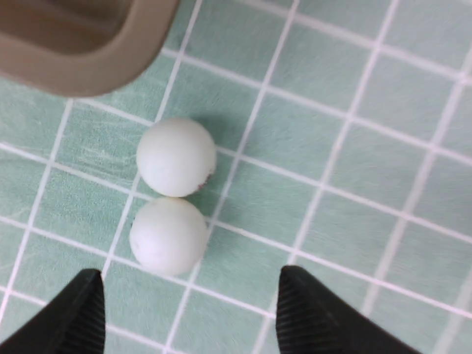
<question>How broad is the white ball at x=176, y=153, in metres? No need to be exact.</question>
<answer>Approximately 0.04 m.</answer>
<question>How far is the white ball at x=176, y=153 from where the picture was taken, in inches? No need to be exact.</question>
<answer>Around 9 in.</answer>
